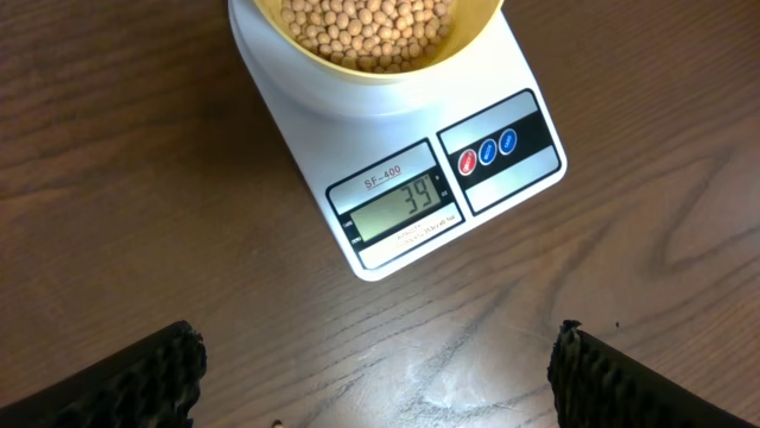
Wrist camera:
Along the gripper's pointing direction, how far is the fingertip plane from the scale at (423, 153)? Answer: 14.8 cm
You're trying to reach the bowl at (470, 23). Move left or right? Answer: Right
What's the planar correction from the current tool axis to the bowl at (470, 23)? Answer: 4.2 cm right / 7.3 cm up
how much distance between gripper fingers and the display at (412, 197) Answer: 14.0 cm
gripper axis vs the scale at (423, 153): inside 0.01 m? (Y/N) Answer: N
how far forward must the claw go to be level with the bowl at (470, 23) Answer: 13.1 cm
